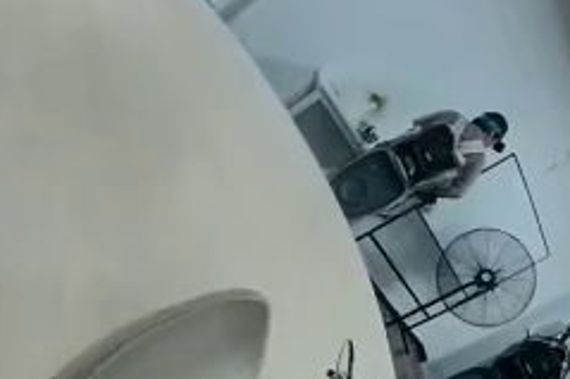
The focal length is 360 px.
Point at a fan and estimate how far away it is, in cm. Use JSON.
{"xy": [485, 277], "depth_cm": 278.2}
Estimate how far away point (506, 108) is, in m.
2.74
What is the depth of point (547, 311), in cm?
344.8
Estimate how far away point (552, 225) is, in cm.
325.5
